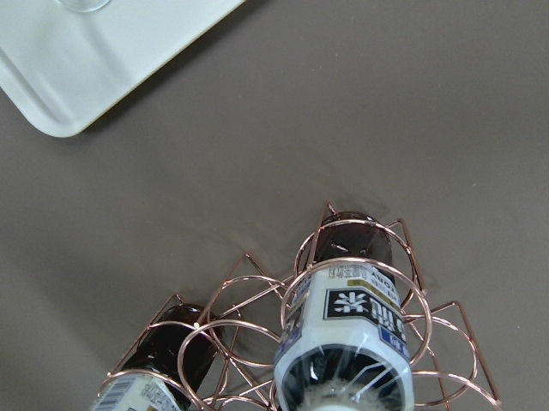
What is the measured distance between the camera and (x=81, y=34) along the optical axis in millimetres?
313

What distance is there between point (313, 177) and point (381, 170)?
55mm

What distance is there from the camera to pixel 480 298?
35.0 centimetres

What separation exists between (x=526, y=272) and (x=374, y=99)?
19.8 centimetres

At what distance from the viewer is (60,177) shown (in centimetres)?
36.3

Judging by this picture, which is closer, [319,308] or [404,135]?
[319,308]

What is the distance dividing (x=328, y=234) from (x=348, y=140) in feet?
0.266

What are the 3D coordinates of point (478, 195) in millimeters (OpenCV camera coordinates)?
(163, -7, 319)

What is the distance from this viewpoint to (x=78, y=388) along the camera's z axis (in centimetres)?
45.7

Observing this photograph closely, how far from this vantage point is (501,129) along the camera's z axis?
29.9 centimetres

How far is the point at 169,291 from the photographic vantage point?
392mm

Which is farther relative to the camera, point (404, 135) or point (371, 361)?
point (404, 135)

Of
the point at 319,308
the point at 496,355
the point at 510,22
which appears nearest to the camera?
the point at 319,308

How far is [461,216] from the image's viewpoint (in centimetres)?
32.7

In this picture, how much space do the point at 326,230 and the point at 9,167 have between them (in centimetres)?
29.9

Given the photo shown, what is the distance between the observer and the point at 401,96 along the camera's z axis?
0.300m

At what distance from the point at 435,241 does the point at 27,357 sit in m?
0.458

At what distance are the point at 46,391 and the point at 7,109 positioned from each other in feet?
1.085

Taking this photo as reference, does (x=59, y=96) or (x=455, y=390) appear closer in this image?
(x=59, y=96)

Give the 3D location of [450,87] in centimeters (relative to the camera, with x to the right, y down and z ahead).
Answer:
(13.0, -8.6, 29.3)

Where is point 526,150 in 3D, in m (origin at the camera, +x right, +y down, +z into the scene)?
(0.191, -0.041, 0.302)

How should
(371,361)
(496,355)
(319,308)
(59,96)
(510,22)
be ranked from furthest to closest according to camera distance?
(496,355), (59,96), (510,22), (319,308), (371,361)

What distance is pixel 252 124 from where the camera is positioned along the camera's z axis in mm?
323
